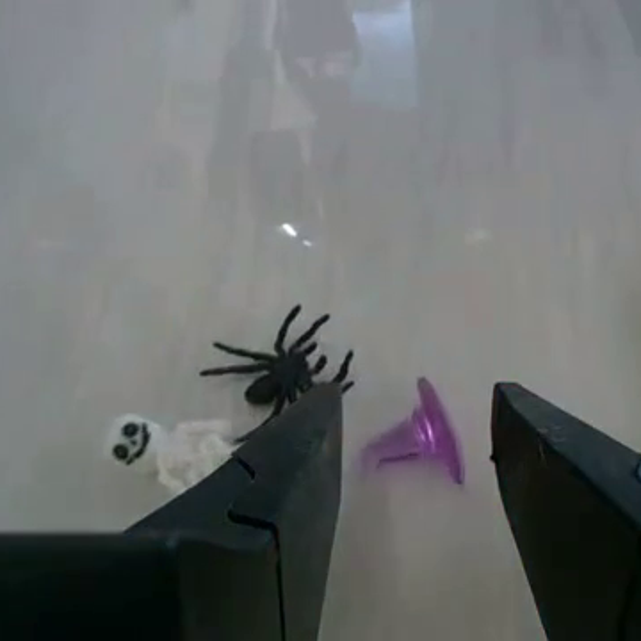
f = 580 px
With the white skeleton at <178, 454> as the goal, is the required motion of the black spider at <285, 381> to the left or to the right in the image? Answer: left
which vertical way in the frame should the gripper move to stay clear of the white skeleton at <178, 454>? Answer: up
